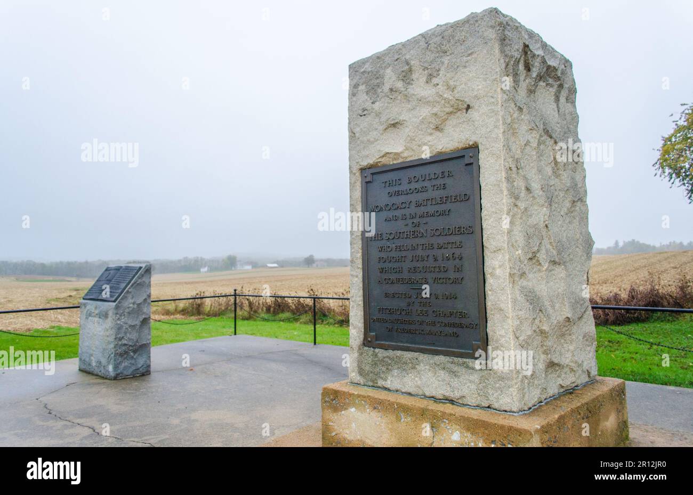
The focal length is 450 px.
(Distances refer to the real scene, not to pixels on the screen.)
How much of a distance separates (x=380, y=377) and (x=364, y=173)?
5.57 ft

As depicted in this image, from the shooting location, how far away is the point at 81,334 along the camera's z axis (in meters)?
6.93

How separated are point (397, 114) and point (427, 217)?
2.88 ft

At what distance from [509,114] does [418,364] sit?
192 centimetres

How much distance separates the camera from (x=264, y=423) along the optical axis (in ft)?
14.8

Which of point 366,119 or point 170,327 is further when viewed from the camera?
point 170,327

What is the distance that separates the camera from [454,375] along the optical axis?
10.6 feet

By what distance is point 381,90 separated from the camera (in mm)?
3762

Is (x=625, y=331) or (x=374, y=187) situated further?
(x=625, y=331)

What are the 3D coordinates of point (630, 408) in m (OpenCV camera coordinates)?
(3.02, 1.71, 4.82)

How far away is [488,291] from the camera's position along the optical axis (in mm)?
3141

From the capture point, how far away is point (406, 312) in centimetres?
357

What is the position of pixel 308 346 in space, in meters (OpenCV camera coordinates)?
(-0.77, 2.01, 9.23)

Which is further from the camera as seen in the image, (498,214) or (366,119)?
(366,119)

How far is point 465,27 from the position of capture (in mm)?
3285

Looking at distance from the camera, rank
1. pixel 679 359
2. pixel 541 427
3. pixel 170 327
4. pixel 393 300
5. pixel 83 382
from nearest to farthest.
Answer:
1. pixel 541 427
2. pixel 393 300
3. pixel 83 382
4. pixel 679 359
5. pixel 170 327

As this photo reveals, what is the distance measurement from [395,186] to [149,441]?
3137mm

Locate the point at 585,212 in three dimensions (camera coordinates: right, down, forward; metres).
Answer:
(2.10, -0.31, 4.01)

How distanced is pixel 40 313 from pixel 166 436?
13200mm

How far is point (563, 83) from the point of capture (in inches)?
152

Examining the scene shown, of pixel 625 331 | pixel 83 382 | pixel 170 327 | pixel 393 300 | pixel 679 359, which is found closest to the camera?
pixel 393 300

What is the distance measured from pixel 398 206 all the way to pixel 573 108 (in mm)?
1871
